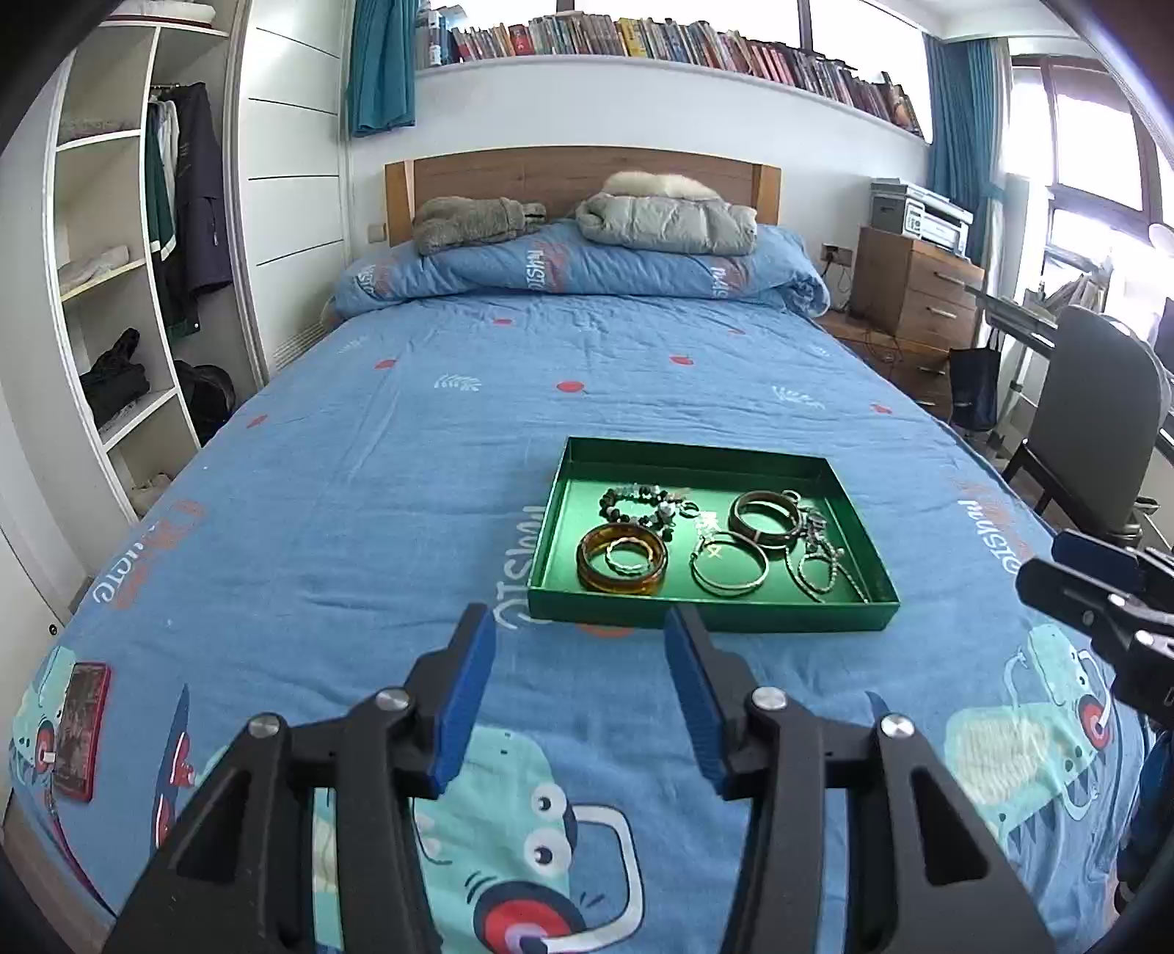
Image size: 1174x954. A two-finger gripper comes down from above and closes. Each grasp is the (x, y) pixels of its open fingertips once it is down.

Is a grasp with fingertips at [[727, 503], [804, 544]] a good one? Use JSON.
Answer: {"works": true}

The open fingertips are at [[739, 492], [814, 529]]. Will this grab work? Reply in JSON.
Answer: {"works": false, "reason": "slips"}

